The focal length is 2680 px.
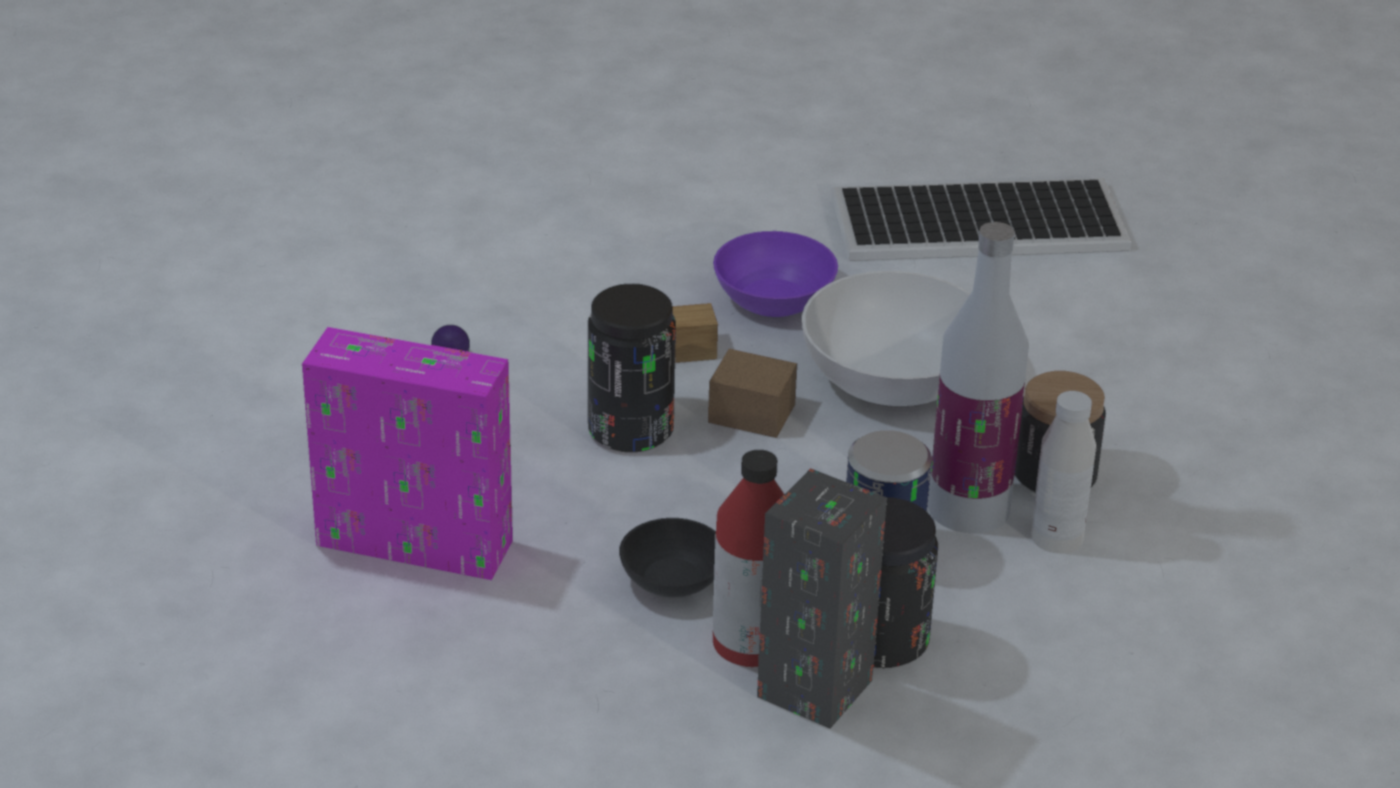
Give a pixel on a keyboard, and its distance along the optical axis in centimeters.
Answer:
[974,204], 287.7 centimeters

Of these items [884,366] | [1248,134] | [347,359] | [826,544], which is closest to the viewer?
[826,544]

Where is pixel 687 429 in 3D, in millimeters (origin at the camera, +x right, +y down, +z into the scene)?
(-12, 34, 2565)

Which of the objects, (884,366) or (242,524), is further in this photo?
(884,366)

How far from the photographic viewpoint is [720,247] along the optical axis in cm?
274.5

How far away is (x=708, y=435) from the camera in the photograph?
2.56 meters

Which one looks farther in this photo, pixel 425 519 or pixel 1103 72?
pixel 1103 72

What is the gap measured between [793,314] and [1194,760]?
717 mm

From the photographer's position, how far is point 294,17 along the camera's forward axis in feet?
10.57

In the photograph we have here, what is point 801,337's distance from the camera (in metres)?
2.69

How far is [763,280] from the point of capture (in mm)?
2770

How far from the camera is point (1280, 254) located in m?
2.84

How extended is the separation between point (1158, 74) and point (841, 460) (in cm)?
86.4

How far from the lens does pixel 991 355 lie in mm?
2334

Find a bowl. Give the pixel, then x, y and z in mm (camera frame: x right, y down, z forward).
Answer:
(882, 334), at (182, -59, 2680)

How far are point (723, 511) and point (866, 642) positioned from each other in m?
0.16

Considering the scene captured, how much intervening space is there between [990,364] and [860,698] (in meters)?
0.32

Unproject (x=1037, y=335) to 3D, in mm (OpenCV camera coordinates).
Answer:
(341, -59, 2707)

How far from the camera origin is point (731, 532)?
221.6 centimetres
